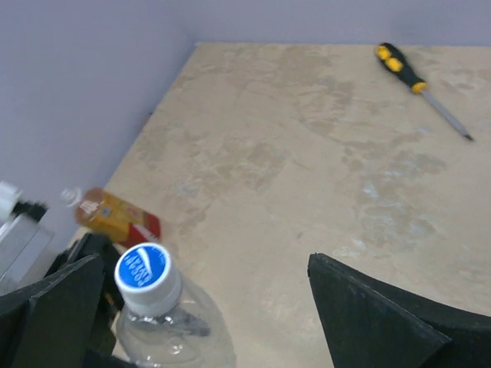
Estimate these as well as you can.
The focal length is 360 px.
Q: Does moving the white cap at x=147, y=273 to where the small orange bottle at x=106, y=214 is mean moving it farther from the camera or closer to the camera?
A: Farther.
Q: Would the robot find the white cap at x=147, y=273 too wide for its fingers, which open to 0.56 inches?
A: Yes.
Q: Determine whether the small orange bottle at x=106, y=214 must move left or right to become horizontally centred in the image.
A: Right.
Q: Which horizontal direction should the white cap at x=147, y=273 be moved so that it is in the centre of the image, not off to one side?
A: Right.
